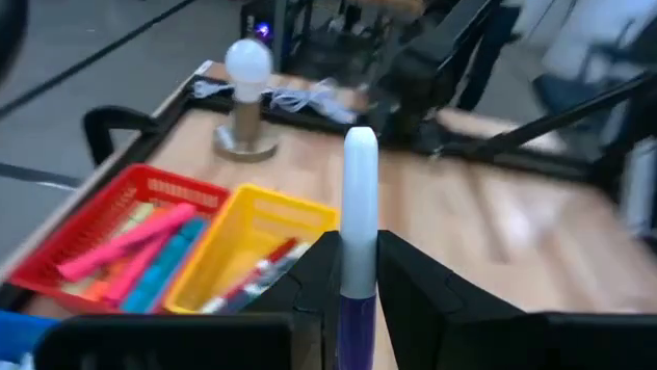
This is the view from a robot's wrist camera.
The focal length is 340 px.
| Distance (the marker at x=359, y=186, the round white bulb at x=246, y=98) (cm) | 39.1 |
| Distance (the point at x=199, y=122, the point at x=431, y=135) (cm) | 38.9 |
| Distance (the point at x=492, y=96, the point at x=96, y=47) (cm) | 307.8 |
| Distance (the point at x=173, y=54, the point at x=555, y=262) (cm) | 293.7 |
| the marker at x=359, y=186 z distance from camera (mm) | 102 |
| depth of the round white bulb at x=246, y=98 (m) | 0.455 |
